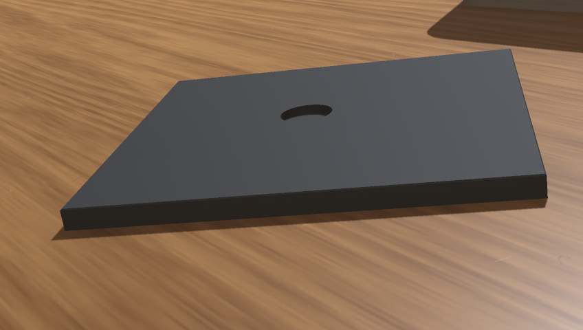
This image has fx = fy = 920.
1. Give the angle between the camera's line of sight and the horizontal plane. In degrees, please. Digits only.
20
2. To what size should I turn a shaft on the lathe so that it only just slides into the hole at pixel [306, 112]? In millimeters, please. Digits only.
23
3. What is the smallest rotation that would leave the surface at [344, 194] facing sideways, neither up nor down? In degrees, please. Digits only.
0
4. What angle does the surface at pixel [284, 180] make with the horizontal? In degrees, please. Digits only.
0
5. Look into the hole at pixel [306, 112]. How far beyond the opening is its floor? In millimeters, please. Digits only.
4
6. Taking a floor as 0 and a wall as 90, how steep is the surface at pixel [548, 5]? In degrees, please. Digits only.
90
